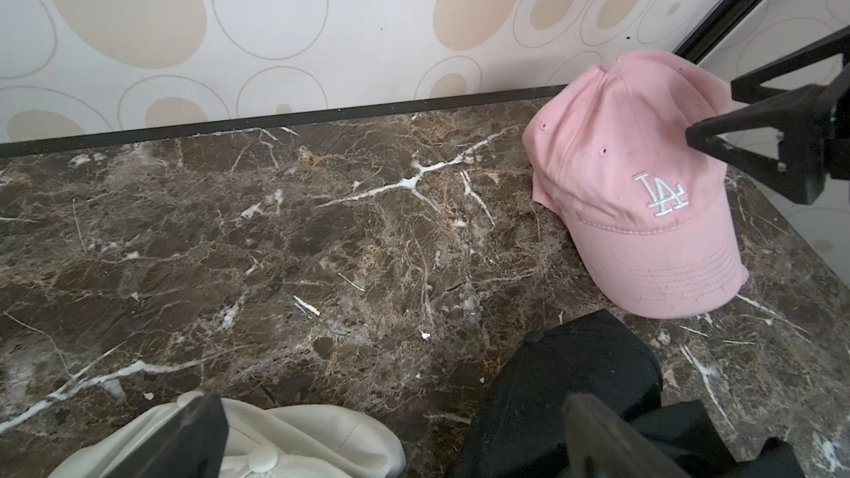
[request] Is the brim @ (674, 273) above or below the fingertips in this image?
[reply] Above.
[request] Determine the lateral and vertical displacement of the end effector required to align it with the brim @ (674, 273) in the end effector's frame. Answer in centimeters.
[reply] Right: 25.1 centimeters, then down: 9.9 centimeters.
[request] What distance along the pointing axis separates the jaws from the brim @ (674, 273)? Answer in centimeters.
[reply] About 19.3 centimeters.
